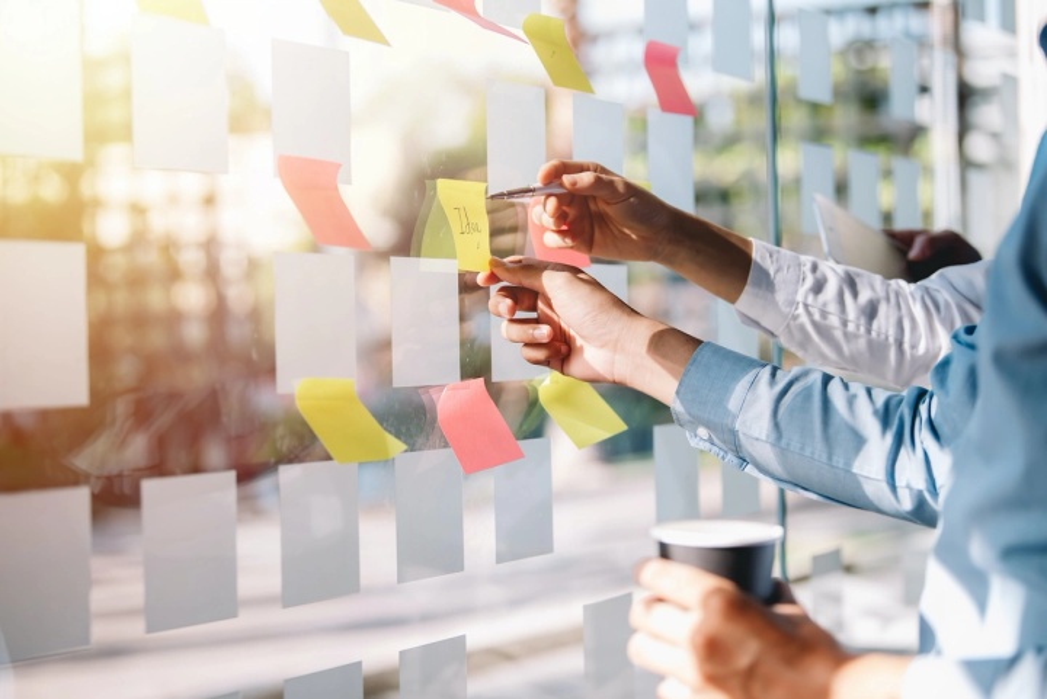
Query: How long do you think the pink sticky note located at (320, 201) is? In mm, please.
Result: 93 millimeters.
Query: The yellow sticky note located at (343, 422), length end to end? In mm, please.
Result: 97 millimeters.
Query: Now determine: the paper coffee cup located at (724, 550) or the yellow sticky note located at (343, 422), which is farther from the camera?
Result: The yellow sticky note.
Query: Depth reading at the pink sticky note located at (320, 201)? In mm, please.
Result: 1169 millimeters.
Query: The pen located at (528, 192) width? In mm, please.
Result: 10 millimeters.
